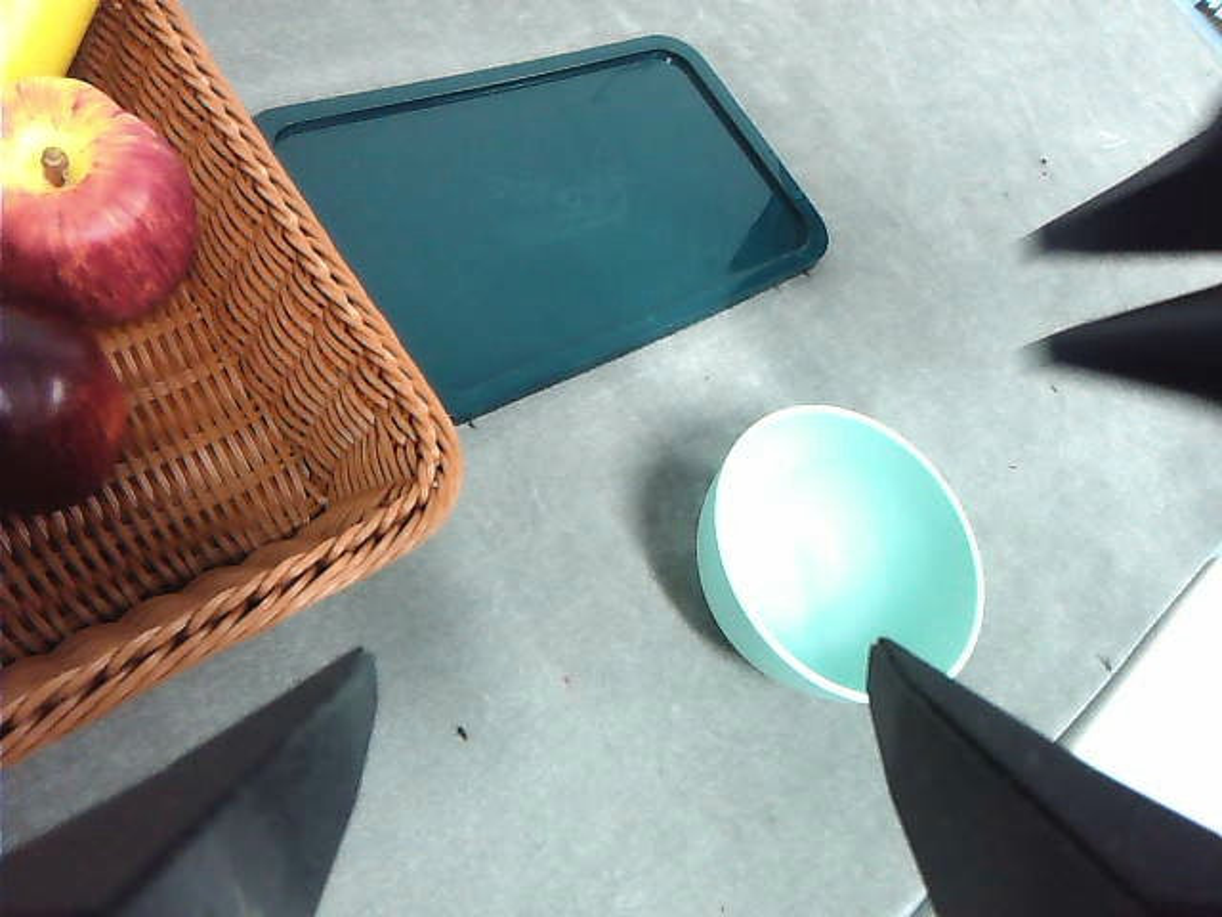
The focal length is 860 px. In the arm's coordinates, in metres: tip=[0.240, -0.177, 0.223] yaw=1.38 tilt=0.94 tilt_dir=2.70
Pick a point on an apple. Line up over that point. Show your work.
Apple: pixel (86, 201)
Where the gripper would land: (435, 849)
Gap right in the picture ≈ -0.133 m
Gap up in the picture ≈ 0.161 m
Picture right, in the arm's axes = (cos(yaw), sin(yaw)) = (cos(1.38), sin(1.38)) = (0.190, 0.982)
Picture up, in the arm's axes = (-sin(yaw), cos(yaw)) = (-0.982, 0.190)
Move = gap right * picture right + gap up * picture up = -0.133 * (0.190, 0.982) + 0.161 * (-0.982, 0.190) = (-0.183, -0.100) m
Target = tip + move = (0.240, -0.177) + (-0.183, -0.100) = (0.057, -0.277) m
Length of the move = sqrt((-0.183)^2 + (-0.100)^2) = 0.209 m
Lined up before the move (within 0.02 m)? 0.209 >= 0.02, so no
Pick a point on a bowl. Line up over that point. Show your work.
Bowl: pixel (841, 545)
Where the gripper would land: (435, 849)
Gap right in the picture ≈ 0.173 m
Gap up in the picture ≈ 0.136 m
Picture right, in the arm's axes = (cos(yaw), sin(yaw)) = (cos(1.38), sin(1.38)) = (0.190, 0.982)
Picture up, in the arm's axes = (-sin(yaw), cos(yaw)) = (-0.982, 0.190)
Move = gap right * picture right + gap up * picture up = 0.173 * (0.190, 0.982) + 0.136 * (-0.982, 0.190) = (-0.101, 0.196) m
Target = tip + move = (0.240, -0.177) + (-0.101, 0.196) = (0.139, 0.019) m
Length of the move = sqrt((-0.101)^2 + 0.196^2) = 0.220 m
Lined up before the move (within 0.02 m)? 0.220 >= 0.02, so no
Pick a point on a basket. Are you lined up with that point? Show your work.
Basket: pixel (289, 383)
Where the gripper would land: (435, 849)
Gap right in the picture ≈ -0.073 m
Gap up in the picture ≈ 0.146 m
Picture right, in the arm's axes = (cos(yaw), sin(yaw)) = (cos(1.38), sin(1.38)) = (0.190, 0.982)
Picture up, in the arm's axes = (-sin(yaw), cos(yaw)) = (-0.982, 0.190)
Move = gap right * picture right + gap up * picture up = -0.073 * (0.190, 0.982) + 0.146 * (-0.982, 0.190) = (-0.157, -0.044) m
Target = tip + move = (0.240, -0.177) + (-0.157, -0.044) = (0.083, -0.221) m
Length of the move = sqrt((-0.157)^2 + (-0.044)^2) = 0.163 m
Lined up (within 0.02 m)? 0.163 >= 0.02, so no
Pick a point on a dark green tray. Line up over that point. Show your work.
Dark green tray: pixel (556, 191)
Where the gripper would land: (435, 849)
Gap right in the picture ≈ 0.023 m
Gap up in the picture ≈ 0.294 m
Picture right, in the arm's axes = (cos(yaw), sin(yaw)) = (cos(1.38), sin(1.38)) = (0.190, 0.982)
Picture up, in the arm's axes = (-sin(yaw), cos(yaw)) = (-0.982, 0.190)
Move = gap right * picture right + gap up * picture up = 0.023 * (0.190, 0.982) + 0.294 * (-0.982, 0.190) = (-0.284, 0.078) m
Target = tip + move = (0.240, -0.177) + (-0.284, 0.078) = (-0.044, -0.099) m
Length of the move = sqrt((-0.284)^2 + 0.078^2) = 0.295 m
Lined up before the move (within 0.02 m)? 0.295 >= 0.02, so no
